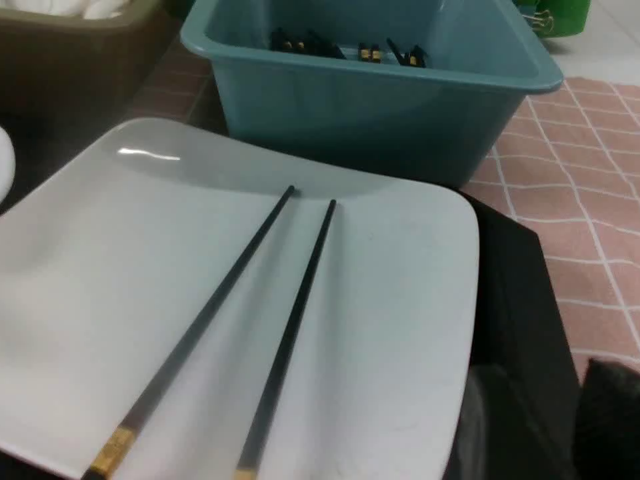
the surface at (44, 338) distance from viewpoint - 27.9 centimetres.
closer to camera (the surface at (568, 388) vs the plate at (88, 279)) - The surface at (568, 388).
the surface at (228, 155) z-depth - 40.0 centimetres.
the surface at (49, 359) camera distance - 27.1 centimetres.
depth at the surface at (355, 423) - 25.8 centimetres.
